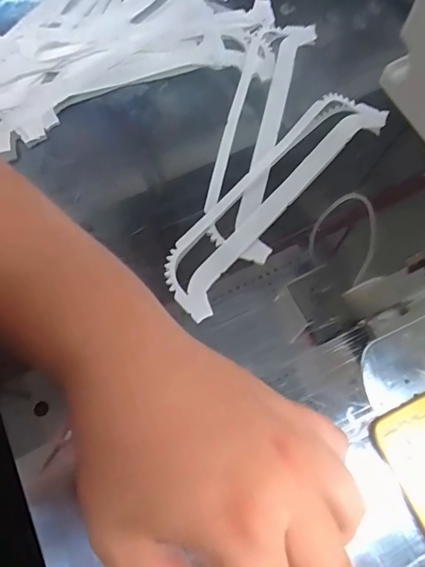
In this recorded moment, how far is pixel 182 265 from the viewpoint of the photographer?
0.877 feet

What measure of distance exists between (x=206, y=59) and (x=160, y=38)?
0.040 metres

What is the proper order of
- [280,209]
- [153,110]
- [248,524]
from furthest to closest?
[153,110] → [280,209] → [248,524]

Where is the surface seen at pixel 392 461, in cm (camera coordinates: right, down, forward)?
(9.8, 9.7, 23.1)

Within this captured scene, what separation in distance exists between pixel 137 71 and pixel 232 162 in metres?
0.104

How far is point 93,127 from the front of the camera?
30.5cm

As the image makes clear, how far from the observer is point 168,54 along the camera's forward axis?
31.9cm

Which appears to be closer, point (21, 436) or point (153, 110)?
point (21, 436)

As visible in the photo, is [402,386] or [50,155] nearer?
[402,386]

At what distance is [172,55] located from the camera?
318 millimetres

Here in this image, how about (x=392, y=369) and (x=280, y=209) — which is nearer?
(x=392, y=369)

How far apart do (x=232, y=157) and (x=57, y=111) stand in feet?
0.430

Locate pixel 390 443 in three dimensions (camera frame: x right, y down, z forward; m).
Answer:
(0.097, 0.087, 0.232)

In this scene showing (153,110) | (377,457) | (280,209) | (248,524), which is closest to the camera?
(248,524)

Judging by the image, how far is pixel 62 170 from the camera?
29.6 cm

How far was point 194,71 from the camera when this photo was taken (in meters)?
0.318

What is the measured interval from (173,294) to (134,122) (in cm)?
13.3

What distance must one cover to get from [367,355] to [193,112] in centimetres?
20.2

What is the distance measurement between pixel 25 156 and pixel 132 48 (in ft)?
0.378

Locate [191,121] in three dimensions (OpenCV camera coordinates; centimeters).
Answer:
(-1.5, -11.4, 29.7)

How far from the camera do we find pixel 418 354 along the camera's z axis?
9.76 inches

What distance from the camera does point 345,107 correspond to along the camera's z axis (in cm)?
30.9

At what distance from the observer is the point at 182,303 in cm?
26.1
